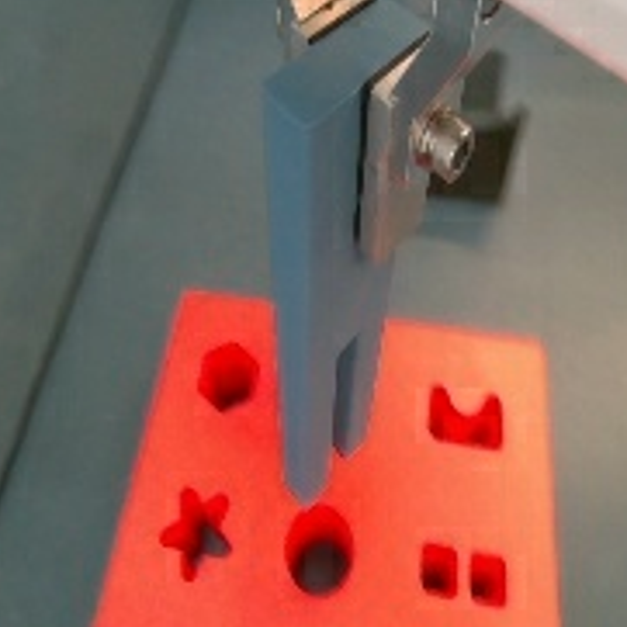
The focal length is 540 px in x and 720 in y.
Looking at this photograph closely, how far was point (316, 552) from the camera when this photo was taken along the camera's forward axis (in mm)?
324

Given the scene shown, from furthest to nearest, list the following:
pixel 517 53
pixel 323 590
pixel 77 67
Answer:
pixel 517 53, pixel 77 67, pixel 323 590

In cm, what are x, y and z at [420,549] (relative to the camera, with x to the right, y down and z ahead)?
(5.7, 9.3, 28.5)

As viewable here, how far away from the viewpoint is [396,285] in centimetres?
41.6

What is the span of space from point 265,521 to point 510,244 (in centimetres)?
26.0

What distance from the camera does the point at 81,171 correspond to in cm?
44.8

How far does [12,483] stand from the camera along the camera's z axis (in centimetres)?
36.1

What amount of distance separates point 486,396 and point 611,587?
114 mm

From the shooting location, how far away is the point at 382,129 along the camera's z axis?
12.1 cm

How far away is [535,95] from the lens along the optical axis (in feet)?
1.637

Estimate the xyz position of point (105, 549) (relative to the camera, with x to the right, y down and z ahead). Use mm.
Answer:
(-130, 111, 341)

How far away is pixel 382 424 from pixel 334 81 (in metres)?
0.216

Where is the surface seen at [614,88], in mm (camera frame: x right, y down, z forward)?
(283, -159, 500)

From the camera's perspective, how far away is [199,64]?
21.06 inches

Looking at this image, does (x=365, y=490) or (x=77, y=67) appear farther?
(x=77, y=67)

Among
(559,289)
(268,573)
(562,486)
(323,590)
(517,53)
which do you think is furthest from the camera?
(517,53)

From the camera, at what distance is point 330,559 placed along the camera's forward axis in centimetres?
32.2

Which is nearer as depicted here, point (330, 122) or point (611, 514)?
point (330, 122)

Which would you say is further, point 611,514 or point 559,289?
point 559,289

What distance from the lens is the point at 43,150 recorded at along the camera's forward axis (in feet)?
1.393

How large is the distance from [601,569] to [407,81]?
0.980 feet

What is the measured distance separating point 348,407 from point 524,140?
34.4 cm

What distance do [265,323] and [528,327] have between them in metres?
0.195
